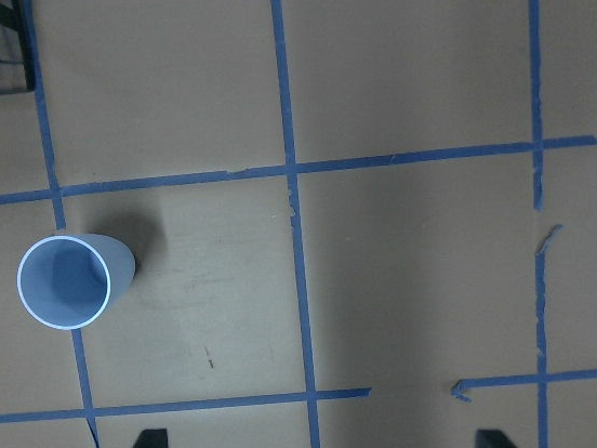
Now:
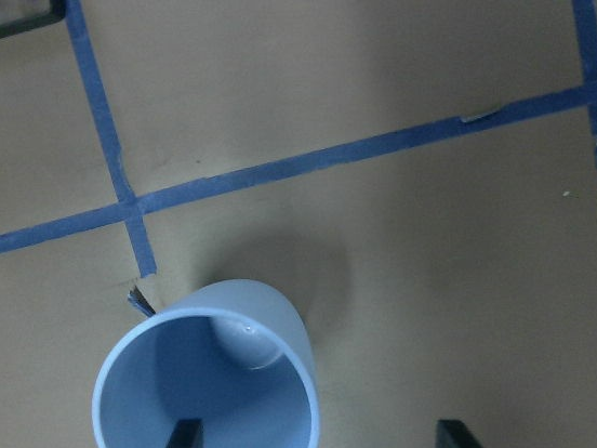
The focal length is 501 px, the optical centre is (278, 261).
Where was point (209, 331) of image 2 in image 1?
[87, 260]
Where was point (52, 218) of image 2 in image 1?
[13, 191]
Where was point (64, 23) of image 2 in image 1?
[33, 93]
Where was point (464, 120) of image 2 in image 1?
[228, 173]
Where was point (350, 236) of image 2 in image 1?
[168, 223]
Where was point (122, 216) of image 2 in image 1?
[51, 196]
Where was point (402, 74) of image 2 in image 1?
[200, 146]
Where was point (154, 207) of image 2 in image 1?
[68, 193]
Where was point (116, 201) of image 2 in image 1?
[48, 188]
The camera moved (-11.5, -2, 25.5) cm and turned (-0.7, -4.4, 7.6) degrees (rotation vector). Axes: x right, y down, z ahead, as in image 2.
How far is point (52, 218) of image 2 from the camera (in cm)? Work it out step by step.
In image 1: (13, 191)
Lens distortion: small
Corrected for the turn = (13, 191) rotated by (0.7, 4.4, -7.6) degrees = (53, 219)
Disparity in x = 53 - 52 = 1 px, too small to triangulate
Estimated depth ≈ 27.1 cm
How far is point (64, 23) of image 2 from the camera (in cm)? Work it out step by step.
In image 1: (33, 93)
Lens distortion: small
Corrected for the turn = (33, 93) rotated by (0.7, 4.4, -7.6) degrees = (59, 123)
Disparity in y = 123 - 23 = 100 px
Pixels from centre = 123 - 261 = -138 px
Depth = (focal length × move down - pixels from centre × move ahead) / disparity = (501 × (-2) - (-138) × 25.5) / 100 = (-1002 - (-3519)) / 100 = 2517 / 100 = 25.2 cm
